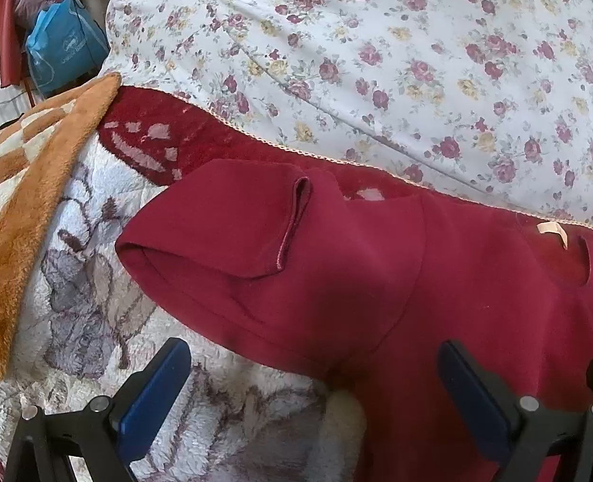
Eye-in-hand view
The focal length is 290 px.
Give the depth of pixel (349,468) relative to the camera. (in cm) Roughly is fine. 11 centimeters
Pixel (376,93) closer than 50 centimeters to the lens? yes
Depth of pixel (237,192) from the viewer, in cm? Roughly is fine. 21 centimeters
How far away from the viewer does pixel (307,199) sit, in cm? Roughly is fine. 19 centimeters
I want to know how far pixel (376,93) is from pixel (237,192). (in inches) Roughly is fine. 8 inches
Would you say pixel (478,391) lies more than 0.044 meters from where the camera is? yes
